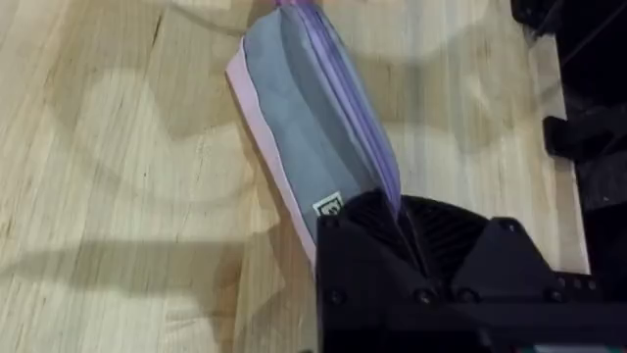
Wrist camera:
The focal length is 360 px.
9.8 cm — is the bag @ (305, 117) closer than that to the camera?
No
i need the depth for pixel (103, 31)
28.0 cm
What's the depth to pixel (27, 78)?
25.2 cm
distance camera pixel (439, 79)
38.9 cm
Seen from the camera, which is farther off, pixel (67, 309) or pixel (122, 96)?
Pixel (122, 96)
